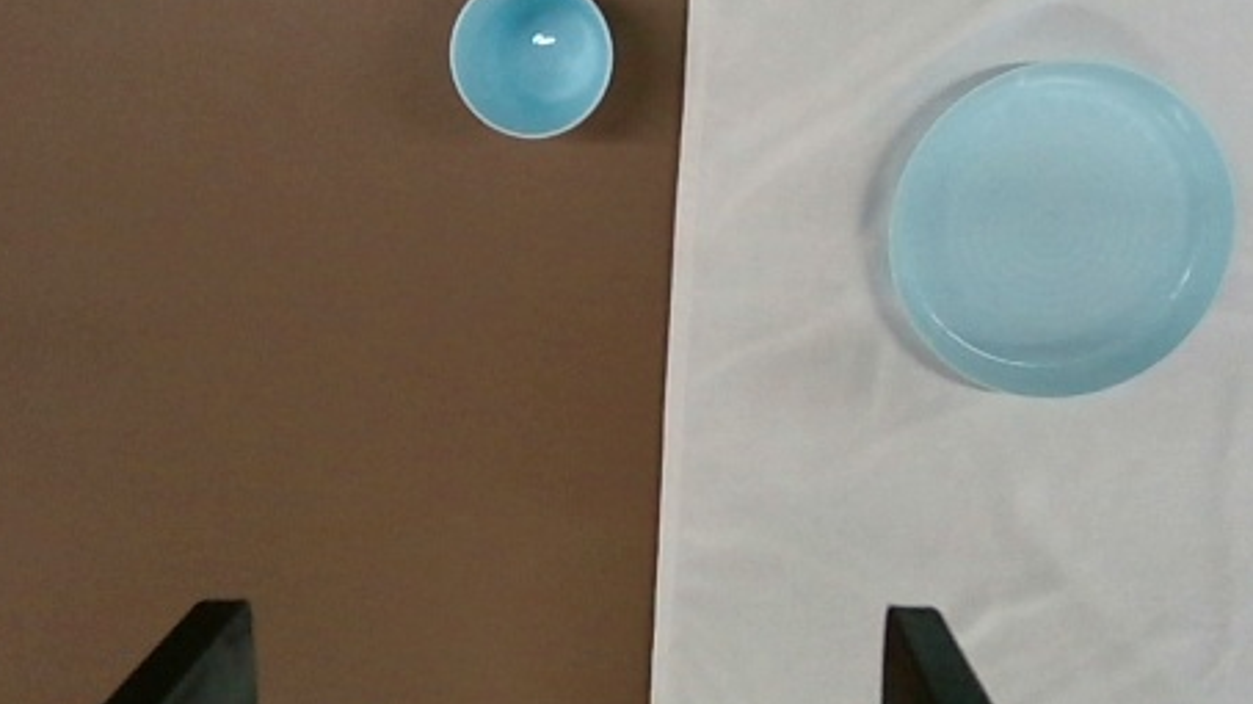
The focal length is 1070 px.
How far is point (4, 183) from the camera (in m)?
0.605
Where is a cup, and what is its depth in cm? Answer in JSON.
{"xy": [536, 53], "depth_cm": 57.5}
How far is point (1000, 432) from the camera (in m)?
0.612
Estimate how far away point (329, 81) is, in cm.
58.7
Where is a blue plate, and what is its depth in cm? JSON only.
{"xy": [1061, 225], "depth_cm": 58.3}
